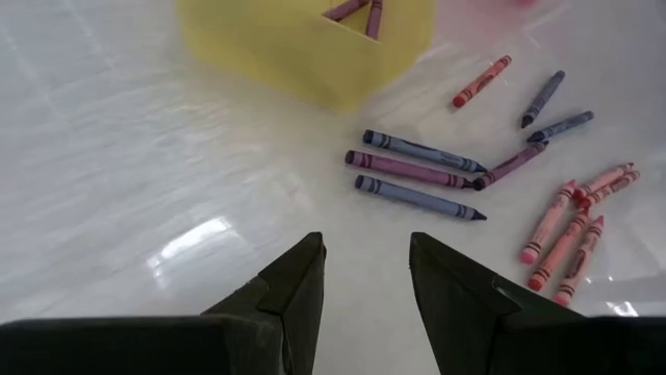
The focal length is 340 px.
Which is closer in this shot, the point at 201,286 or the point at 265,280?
the point at 265,280

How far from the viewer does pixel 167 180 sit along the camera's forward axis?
165 millimetres

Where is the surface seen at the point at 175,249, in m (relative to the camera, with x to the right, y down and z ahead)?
(-0.075, 0.027, 0.157)

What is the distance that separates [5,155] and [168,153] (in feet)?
0.209

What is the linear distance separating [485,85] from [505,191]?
0.091 meters

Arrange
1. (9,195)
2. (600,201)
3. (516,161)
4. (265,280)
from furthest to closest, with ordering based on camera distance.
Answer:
(600,201), (516,161), (9,195), (265,280)

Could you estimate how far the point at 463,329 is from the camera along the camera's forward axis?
70mm

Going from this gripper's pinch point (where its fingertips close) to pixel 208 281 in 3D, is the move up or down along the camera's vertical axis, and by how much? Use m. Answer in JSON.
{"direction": "down", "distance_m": 0.024}

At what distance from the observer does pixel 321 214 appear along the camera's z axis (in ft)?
0.617

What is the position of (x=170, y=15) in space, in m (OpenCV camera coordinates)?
(-0.096, -0.102, 0.194)

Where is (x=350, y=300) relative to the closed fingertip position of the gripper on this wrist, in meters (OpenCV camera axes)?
(-0.002, 0.039, 0.069)

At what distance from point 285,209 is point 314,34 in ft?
0.293

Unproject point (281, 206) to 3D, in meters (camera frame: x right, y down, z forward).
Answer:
(-0.029, 0.009, 0.182)

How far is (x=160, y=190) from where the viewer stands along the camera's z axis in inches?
6.40

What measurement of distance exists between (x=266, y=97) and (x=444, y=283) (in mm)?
158

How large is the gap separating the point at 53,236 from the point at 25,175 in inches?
1.20

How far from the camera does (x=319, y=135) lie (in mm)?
204

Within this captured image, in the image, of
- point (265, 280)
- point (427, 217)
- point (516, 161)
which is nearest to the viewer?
point (265, 280)

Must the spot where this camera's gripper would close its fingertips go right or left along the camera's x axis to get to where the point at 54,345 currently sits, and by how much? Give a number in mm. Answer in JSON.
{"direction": "left", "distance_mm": 41}

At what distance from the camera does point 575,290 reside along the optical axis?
236 mm

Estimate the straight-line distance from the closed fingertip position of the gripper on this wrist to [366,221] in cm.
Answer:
8.8

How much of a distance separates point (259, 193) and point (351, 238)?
56 mm

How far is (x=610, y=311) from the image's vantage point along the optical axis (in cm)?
24.2

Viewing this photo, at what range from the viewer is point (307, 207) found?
0.187 metres

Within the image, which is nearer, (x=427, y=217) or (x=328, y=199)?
(x=328, y=199)

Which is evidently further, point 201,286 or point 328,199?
point 328,199

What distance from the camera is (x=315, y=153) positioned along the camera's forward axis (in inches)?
7.84
